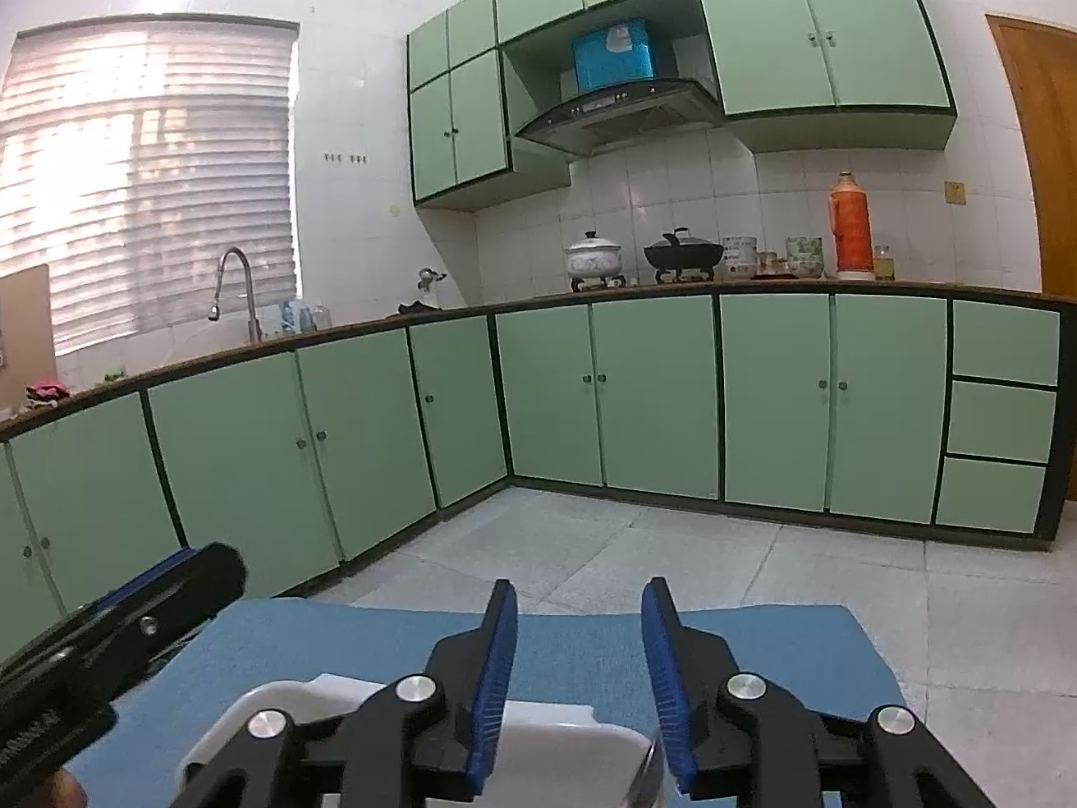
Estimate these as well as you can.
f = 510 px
longest dimension the green cabinets located at (661,397)
I need it in cm. Tell me briefly.
Roughly 69.1 centimetres.
Camera distance of the green cabinets located at (661,397)? I need it in cm. Tell me briefly.
It's about 171.9 centimetres away.
Give me the direct distance from the green cabinets located at (661,397) to the blue mat located at (783,643). I need it in cm. Tell me briefly.
Estimated: 144.1 centimetres.
What's the camera depth reading for the blue mat located at (783,643)? I need it in cm. Tell me briefly.
That's 33.1 centimetres.
